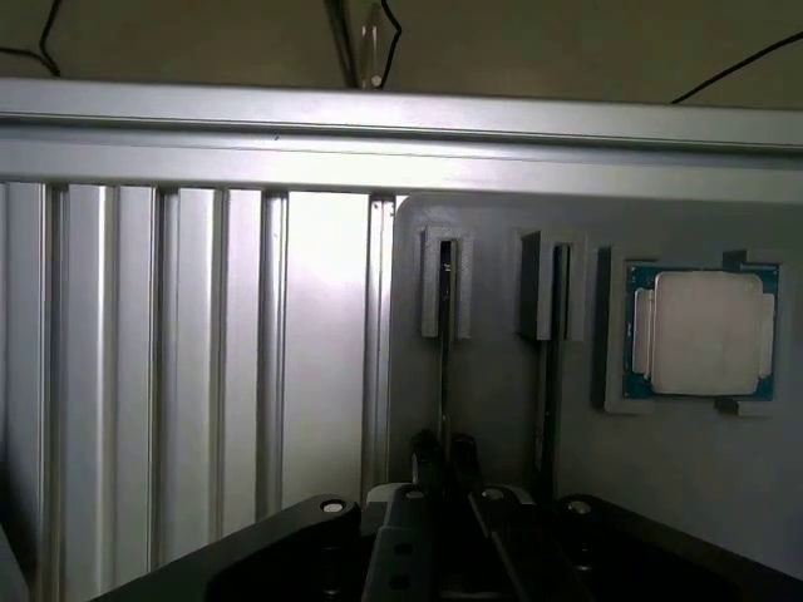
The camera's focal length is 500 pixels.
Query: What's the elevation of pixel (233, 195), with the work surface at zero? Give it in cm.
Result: 0.0 cm.
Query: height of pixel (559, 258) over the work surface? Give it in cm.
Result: 3.1 cm.
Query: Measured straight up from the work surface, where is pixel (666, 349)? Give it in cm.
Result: 2.3 cm.
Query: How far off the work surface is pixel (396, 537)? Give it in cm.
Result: 9.6 cm.
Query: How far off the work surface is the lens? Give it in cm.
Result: 18.4 cm.
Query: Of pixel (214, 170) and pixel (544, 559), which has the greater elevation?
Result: Pixel (544, 559).
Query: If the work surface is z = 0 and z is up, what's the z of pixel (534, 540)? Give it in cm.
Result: 10.0 cm.
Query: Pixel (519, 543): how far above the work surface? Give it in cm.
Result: 10.1 cm.
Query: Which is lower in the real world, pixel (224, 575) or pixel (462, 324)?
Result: Pixel (462, 324).
